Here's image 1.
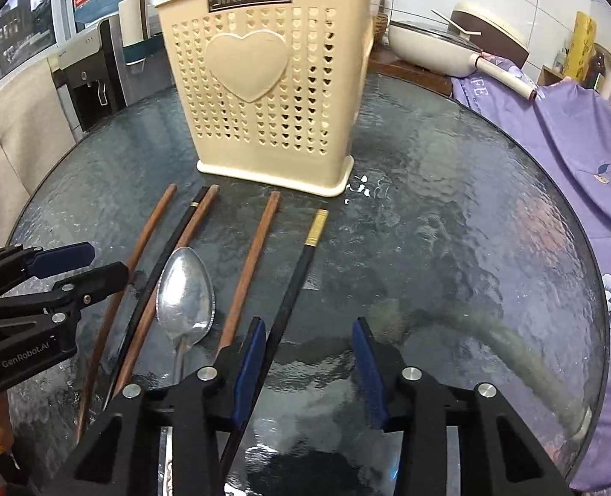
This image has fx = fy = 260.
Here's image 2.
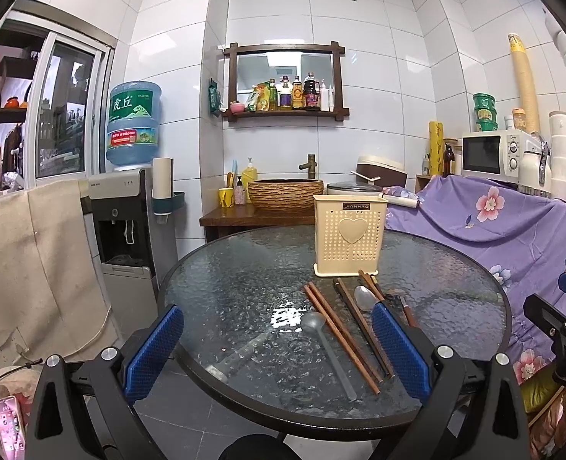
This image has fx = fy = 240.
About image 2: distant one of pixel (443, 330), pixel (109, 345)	pixel (109, 345)
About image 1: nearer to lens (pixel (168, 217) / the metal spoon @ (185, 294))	metal spoon @ (185, 294)
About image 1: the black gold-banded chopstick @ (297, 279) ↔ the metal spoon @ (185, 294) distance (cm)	7
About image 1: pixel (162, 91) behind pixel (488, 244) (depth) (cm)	22
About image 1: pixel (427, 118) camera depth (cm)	32
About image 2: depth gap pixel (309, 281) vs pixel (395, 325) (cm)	36
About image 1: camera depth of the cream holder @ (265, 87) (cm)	14
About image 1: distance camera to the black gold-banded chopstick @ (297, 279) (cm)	16
